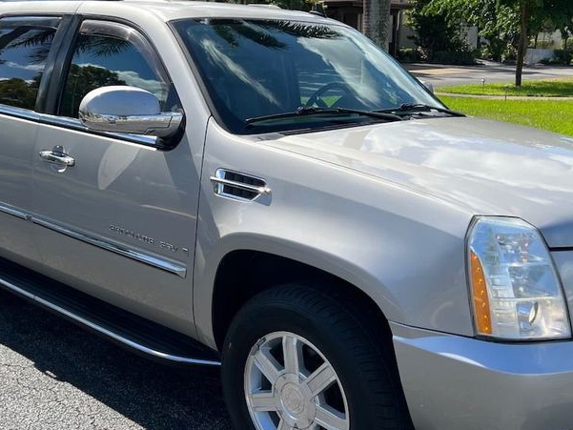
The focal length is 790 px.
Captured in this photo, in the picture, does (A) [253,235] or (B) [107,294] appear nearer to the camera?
(A) [253,235]

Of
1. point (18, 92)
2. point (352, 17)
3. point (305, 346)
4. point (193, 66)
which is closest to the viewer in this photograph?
point (305, 346)

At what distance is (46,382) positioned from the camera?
160 inches

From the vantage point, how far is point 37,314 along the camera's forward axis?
5.02 meters

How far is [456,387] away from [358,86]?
197cm

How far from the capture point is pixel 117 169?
3555 millimetres

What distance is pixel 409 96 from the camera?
4.25m

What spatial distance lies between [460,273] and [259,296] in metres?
0.87

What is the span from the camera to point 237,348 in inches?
123

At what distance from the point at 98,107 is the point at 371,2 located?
281 inches

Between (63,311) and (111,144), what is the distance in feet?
3.04

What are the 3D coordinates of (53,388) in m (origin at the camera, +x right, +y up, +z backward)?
(-1.18, -0.88, -4.00)

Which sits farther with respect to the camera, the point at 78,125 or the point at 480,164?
the point at 78,125

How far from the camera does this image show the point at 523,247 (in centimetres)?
250

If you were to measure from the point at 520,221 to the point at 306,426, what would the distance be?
1.13 meters

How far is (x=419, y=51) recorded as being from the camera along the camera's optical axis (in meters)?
50.5

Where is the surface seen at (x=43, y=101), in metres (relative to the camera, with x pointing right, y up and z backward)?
(-1.26, 0.59, -4.07)

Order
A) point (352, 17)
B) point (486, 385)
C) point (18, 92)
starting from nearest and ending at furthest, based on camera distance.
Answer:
point (486, 385), point (18, 92), point (352, 17)

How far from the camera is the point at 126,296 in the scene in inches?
146

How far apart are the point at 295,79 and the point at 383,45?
6.68 meters

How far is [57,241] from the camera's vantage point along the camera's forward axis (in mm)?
3978

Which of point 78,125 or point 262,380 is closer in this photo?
point 262,380

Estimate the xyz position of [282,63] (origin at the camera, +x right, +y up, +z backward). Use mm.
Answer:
(-19, 741, -3847)
